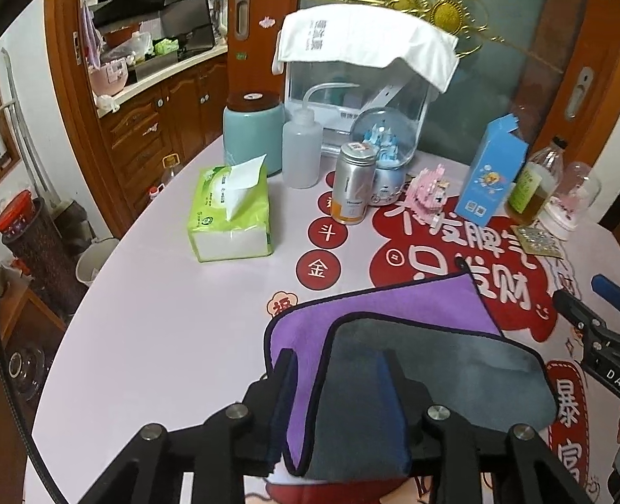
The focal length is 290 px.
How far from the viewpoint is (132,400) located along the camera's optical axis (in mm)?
238

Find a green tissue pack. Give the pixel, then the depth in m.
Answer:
(230, 213), 0.329 m

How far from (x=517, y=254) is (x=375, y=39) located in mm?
422

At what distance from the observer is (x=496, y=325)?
1.020 ft

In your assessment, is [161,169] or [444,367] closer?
[444,367]

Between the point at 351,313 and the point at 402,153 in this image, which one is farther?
the point at 402,153

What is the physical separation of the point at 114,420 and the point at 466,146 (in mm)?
851

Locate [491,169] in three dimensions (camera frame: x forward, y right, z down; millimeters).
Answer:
(373, 275, -136)

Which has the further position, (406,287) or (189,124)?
(189,124)

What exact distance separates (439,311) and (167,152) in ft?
5.108

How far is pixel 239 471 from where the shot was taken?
0.185ft

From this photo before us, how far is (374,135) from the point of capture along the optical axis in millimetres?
391

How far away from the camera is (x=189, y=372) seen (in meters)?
0.267

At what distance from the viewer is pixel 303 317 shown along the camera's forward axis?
312 mm

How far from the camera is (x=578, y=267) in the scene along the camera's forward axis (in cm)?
40.5

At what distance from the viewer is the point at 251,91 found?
0.437 meters

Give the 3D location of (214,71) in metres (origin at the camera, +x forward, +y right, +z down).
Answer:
(1.572, -0.643, -1.201)

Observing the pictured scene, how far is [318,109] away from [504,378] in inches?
18.92

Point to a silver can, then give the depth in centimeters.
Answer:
[354, 183], 36.9 centimeters
